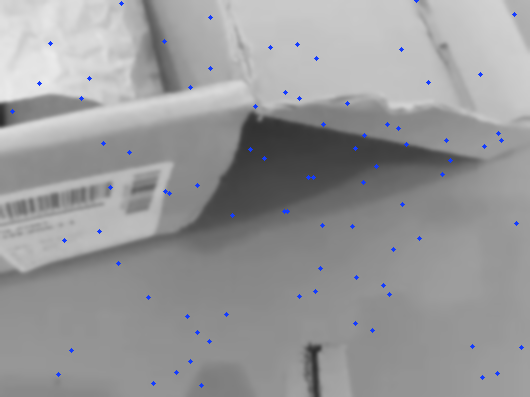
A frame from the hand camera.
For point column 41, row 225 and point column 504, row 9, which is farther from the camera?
point column 504, row 9

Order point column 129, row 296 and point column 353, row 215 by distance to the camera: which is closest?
point column 129, row 296

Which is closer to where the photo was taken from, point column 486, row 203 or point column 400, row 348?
point column 400, row 348

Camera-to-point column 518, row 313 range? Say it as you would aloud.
twenty-eight centimetres

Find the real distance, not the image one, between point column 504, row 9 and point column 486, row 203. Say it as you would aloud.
eleven centimetres

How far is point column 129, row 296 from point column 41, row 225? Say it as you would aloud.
seven centimetres

